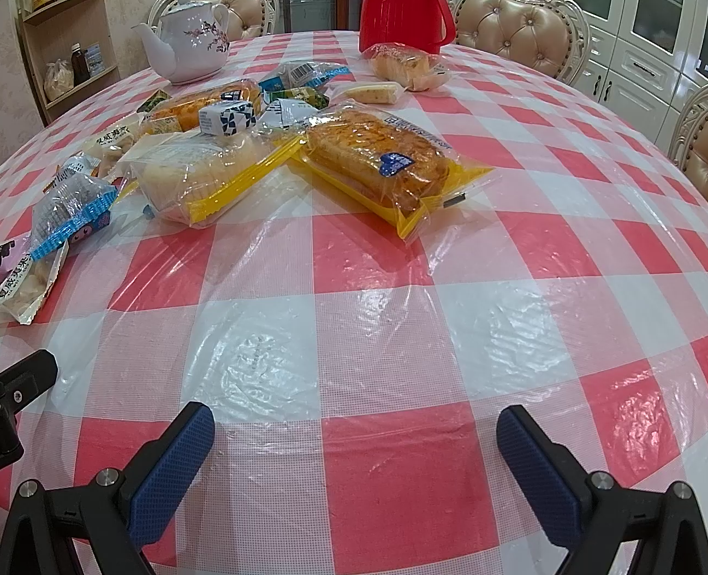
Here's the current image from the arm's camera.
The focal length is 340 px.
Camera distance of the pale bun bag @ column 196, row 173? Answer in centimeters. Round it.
The depth is 14 centimeters.
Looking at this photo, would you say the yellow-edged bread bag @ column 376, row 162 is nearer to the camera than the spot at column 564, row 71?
yes
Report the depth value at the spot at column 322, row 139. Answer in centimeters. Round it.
Roughly 18 centimeters from the viewpoint.
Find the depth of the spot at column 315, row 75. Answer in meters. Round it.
The spot at column 315, row 75 sits about 0.31 meters away.
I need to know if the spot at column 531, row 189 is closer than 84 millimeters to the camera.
no
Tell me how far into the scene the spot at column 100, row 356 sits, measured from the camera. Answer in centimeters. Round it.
About 12 centimeters from the camera.
